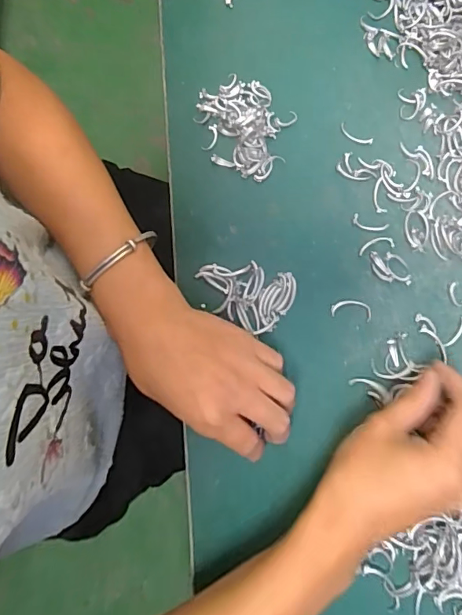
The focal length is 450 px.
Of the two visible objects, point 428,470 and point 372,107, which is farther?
point 372,107

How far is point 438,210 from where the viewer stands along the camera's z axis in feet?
1.124

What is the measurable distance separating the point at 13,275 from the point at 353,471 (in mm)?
217

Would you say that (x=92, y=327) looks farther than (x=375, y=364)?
No

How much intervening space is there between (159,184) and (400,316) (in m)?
0.305

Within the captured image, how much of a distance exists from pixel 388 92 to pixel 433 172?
0.079 meters

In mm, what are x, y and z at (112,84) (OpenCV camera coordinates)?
(-313, -600, 1073)

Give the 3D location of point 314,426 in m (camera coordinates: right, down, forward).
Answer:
(0.063, 0.071, 0.365)

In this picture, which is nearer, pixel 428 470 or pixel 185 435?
pixel 428 470

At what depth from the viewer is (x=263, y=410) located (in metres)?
0.318

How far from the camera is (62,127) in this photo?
311 millimetres

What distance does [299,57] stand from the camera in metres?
0.337

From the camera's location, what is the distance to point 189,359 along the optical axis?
0.311 meters

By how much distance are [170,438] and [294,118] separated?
33.4 cm

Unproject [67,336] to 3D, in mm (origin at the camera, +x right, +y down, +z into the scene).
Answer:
(-93, 6, 289)

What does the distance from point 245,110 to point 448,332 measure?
236mm

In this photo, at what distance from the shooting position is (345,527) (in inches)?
11.66

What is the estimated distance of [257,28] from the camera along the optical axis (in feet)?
1.109

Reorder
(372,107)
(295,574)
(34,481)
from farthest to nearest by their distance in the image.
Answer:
(372,107) > (295,574) > (34,481)

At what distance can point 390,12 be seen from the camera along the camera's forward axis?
1.063ft

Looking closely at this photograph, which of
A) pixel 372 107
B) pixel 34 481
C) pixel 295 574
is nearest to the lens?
pixel 34 481

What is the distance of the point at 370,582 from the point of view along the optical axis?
0.373 meters

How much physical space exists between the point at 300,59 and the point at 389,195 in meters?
0.141
